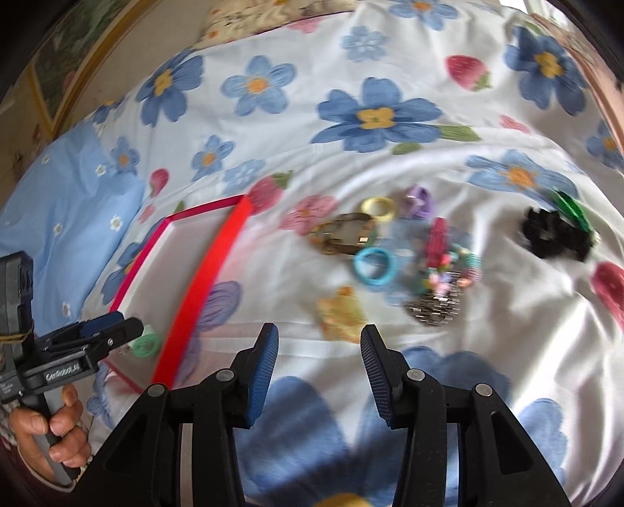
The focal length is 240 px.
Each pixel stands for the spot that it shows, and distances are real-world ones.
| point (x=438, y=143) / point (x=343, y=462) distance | 17 inches |
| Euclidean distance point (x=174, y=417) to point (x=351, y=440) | 4 inches |
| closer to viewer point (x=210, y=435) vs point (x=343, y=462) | point (x=210, y=435) |
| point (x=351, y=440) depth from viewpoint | 5 inches |
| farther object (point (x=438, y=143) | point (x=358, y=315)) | point (x=438, y=143) |
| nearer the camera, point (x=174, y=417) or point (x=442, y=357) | point (x=174, y=417) |
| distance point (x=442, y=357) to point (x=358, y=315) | 3 inches |
